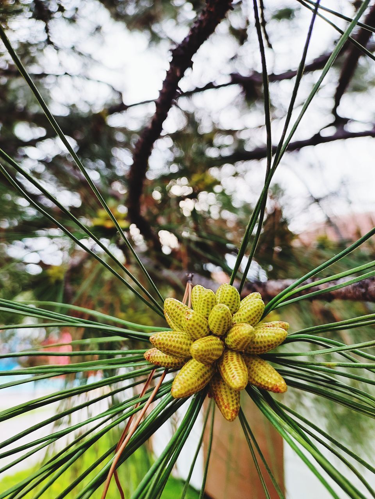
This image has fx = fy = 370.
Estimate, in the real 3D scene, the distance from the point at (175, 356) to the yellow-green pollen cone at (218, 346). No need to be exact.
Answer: I get 2 cm.
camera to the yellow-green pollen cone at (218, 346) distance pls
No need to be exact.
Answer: 13 cm, roughly.
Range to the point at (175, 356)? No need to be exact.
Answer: Depth: 14 cm.
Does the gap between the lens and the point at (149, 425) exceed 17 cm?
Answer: Nope.
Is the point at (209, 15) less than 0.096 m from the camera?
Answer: Nope.
